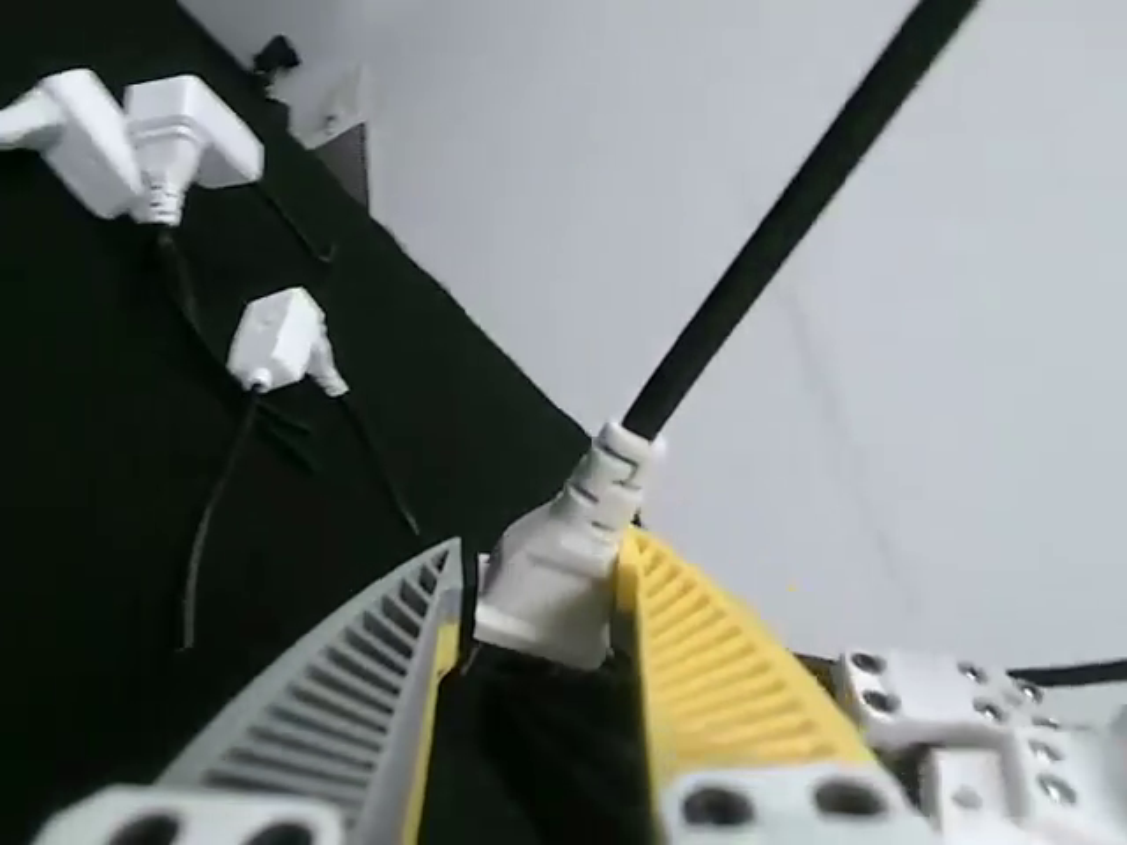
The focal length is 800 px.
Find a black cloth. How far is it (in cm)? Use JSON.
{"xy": [118, 421], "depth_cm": 29.0}
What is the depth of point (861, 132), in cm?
10.5
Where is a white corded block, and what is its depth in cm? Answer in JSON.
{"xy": [546, 602], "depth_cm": 12.6}
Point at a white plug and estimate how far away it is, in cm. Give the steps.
Position in the image: (67, 118)
Edge pixels: (56, 174), (110, 96)
Apparent size = √((110 - 56)² + (174 - 96)²) = 95 px
Real size ≈ 3.6 cm
Distance = focal length · real size / apparent size = 800 · 3.6 / 95 = 30.3 cm
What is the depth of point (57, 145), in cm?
29.9
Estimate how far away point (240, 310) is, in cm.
37.5
